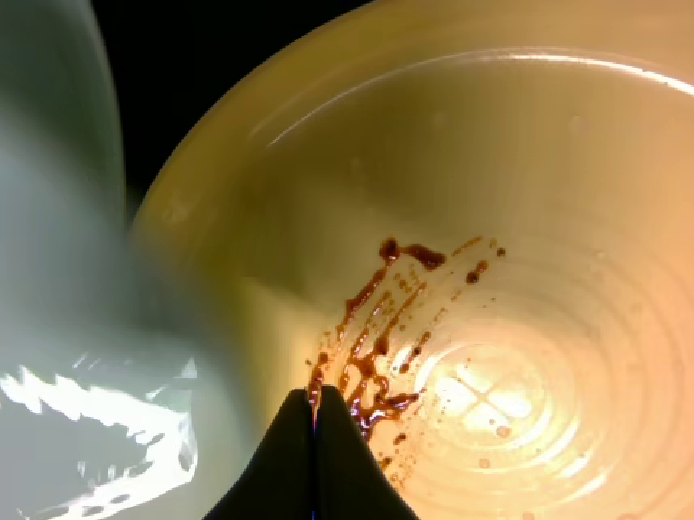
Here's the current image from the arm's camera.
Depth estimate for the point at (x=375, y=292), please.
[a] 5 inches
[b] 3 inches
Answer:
a
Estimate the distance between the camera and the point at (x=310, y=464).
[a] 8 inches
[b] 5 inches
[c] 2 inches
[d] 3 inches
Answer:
d
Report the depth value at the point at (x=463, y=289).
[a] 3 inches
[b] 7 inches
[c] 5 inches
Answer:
c
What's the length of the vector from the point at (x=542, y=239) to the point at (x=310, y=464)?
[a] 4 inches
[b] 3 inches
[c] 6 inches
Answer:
b
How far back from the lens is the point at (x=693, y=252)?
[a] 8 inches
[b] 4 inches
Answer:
b
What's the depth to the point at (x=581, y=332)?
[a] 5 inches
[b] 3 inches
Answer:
a
